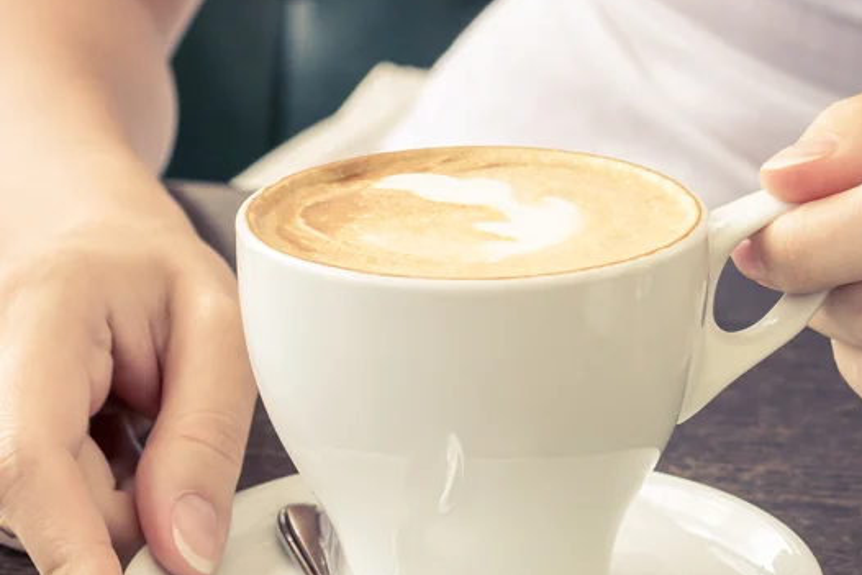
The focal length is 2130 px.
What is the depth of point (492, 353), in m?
0.400
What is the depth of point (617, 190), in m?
0.464
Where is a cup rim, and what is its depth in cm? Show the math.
Pixel: (479, 284)
Endpoints: (236, 241), (705, 231)
Apparent size = √((705 − 236)² + (241 − 231)²) = 469 px
True size ≈ 9.0 cm
Depth = focal length × true size / apparent size = 2130 × 9.0 / 469 = 40.9 cm
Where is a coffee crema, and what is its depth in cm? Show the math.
Pixel: (472, 212)
Endpoints: (246, 215), (698, 212)
Apparent size = √((698 − 246)² + (215 − 212)²) = 452 px
True size ≈ 9.5 cm
Depth = focal length × true size / apparent size = 2130 × 9.5 / 452 = 44.8 cm
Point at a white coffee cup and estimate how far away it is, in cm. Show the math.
Pixel: (492, 420)
Endpoints: (310, 488), (821, 302)
Apparent size = √((821 − 310)² + (488 − 302)²) = 544 px
True size ≈ 10.7 cm
Depth = focal length × true size / apparent size = 2130 × 10.7 / 544 = 41.9 cm
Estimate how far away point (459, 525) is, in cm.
42.9
